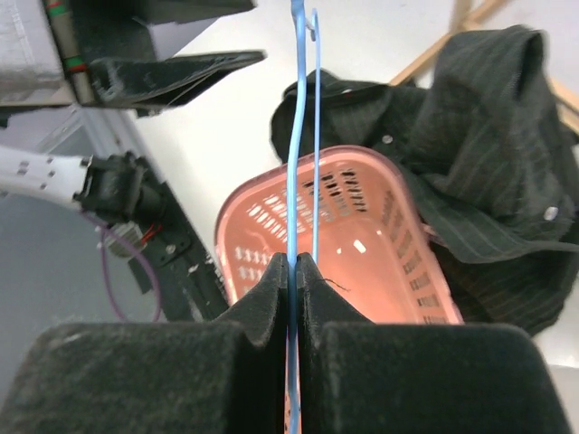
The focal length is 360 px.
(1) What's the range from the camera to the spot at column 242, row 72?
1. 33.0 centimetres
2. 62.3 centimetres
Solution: 2
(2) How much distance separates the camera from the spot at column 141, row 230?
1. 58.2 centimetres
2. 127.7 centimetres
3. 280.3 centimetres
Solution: 1
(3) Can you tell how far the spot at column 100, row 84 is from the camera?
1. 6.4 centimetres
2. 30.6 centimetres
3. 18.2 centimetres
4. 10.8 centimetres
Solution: 3
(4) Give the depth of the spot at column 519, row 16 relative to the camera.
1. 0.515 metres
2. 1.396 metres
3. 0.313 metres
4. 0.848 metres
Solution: 1
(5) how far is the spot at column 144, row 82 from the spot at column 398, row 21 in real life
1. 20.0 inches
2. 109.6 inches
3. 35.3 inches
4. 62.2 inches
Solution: 1
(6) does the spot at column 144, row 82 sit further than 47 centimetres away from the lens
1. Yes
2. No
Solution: 2
